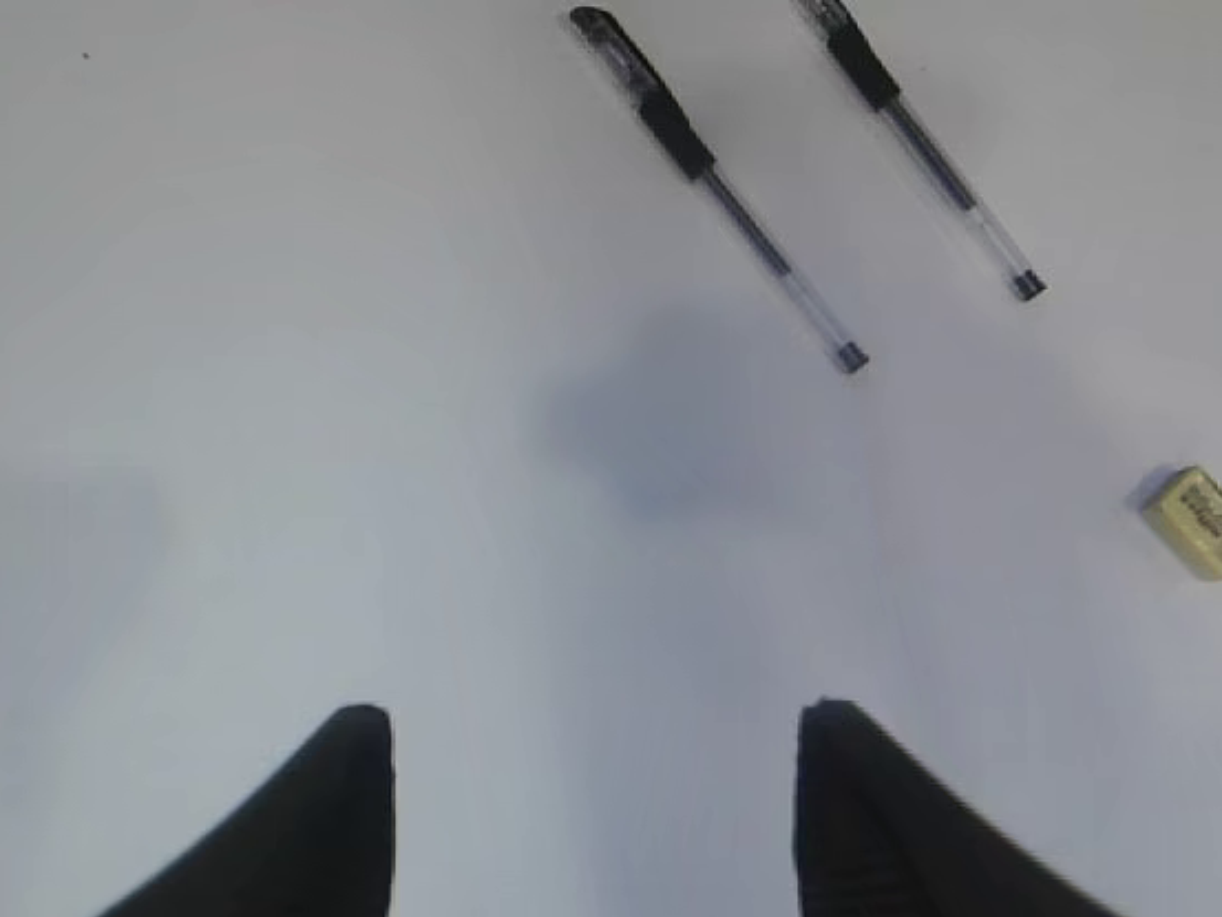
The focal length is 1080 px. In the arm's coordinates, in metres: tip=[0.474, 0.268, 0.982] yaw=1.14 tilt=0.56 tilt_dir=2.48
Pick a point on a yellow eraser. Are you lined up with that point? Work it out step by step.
Yellow eraser: pixel (1192, 513)
Spot straight below the gripper: (485, 720)
Error right in the picture: about 0.227 m
Error up in the picture: about 0.068 m
Picture right, in the arm's axes = (cos(yaw), sin(yaw)) = (cos(1.14), sin(1.14)) = (0.418, 0.909)
Picture up, in the arm's axes = (-sin(yaw), cos(yaw)) = (-0.909, 0.418)
Move = error right * picture right + error up * picture up = 0.227 * (0.418, 0.909) + 0.068 * (-0.909, 0.418) = (0.033, 0.235) m
Target = tip + move = (0.474, 0.268) + (0.033, 0.235) = (0.507, 0.503) m
Distance to move = sqrt(0.033^2 + 0.235^2) = 0.237 m
Lined up (within 0.02 m)? 0.237 >= 0.02, so no
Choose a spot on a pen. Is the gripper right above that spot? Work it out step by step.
Pen: pixel (633, 71)
Spot straight below the gripper: (485, 720)
Error right in the picture: about 0.044 m
Error up in the picture: about 0.212 m
Picture right, in the arm's axes = (cos(yaw), sin(yaw)) = (cos(1.14), sin(1.14)) = (0.418, 0.909)
Picture up, in the arm's axes = (-sin(yaw), cos(yaw)) = (-0.909, 0.418)
Move = error right * picture right + error up * picture up = 0.044 * (0.418, 0.909) + 0.212 * (-0.909, 0.418) = (-0.174, 0.129) m
Target = tip + move = (0.474, 0.268) + (-0.174, 0.129) = (0.300, 0.397) m
Distance to move = sqrt((-0.174)^2 + 0.129^2) = 0.217 m
Lined up (within 0.02 m)? 0.217 >= 0.02, so no
